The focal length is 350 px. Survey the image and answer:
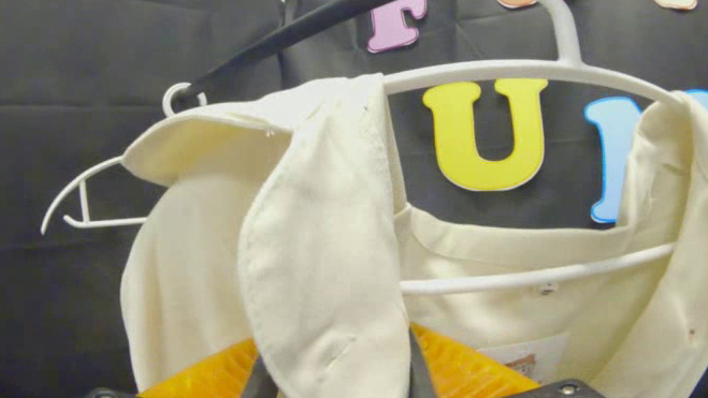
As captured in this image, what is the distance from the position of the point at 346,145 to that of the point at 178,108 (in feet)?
1.26

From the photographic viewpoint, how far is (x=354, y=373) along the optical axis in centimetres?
9.2

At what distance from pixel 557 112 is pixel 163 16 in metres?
1.15

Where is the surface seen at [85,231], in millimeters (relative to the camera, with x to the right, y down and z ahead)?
(-712, 123, 714)

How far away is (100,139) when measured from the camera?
718 millimetres

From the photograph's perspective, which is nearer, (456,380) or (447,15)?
(456,380)

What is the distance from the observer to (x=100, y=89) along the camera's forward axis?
0.70 metres

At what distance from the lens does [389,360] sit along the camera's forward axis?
0.10 meters

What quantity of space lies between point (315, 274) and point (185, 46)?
1.09 meters

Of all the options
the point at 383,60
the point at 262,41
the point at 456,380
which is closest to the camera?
the point at 456,380

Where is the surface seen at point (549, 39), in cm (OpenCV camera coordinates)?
(49.7, -42.9, 66.4)

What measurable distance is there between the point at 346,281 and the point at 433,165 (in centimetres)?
80.4

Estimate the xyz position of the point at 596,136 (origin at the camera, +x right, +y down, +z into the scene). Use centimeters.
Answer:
(55.2, -13.9, 62.4)

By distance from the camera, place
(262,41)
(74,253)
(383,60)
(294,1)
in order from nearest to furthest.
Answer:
(262,41), (74,253), (383,60), (294,1)

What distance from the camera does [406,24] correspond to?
89.6 cm

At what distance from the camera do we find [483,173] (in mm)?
788

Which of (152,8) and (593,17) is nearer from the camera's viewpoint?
(593,17)

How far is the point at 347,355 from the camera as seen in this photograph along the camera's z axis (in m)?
0.09

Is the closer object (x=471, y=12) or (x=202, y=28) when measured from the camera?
(x=471, y=12)

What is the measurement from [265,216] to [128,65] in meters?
1.00

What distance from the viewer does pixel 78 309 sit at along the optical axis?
68.5 cm

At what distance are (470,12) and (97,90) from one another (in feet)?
3.48

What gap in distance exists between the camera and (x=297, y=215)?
0.09 m
